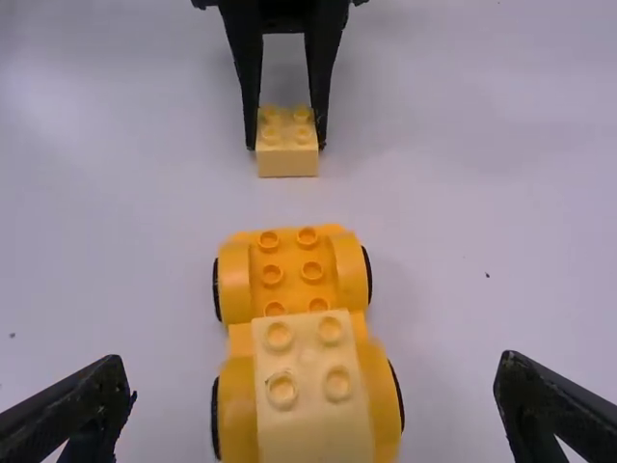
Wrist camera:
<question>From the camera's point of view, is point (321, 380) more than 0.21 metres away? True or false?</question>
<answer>False.</answer>
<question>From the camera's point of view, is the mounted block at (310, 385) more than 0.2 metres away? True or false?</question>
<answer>False.</answer>
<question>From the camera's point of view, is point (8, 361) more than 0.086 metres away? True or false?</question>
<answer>True.</answer>
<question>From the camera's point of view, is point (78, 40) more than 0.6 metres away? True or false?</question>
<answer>False.</answer>
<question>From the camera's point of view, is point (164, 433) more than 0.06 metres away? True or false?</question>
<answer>True.</answer>
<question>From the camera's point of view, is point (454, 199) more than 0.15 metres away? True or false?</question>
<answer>True.</answer>
